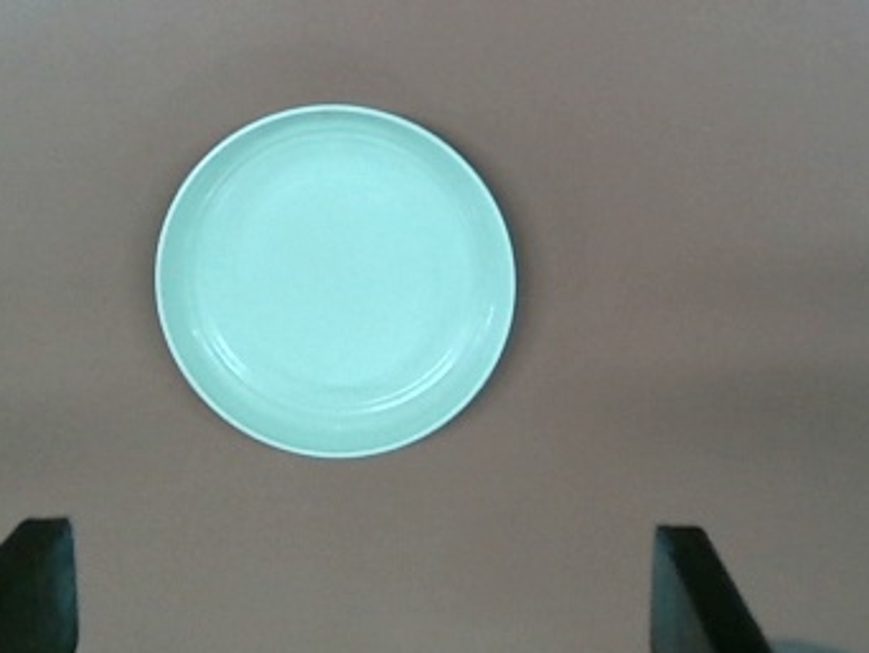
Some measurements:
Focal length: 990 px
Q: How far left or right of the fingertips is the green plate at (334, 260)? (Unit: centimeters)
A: left 4.4 centimeters
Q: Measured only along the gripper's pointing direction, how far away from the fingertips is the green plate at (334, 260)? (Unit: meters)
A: 0.394 meters
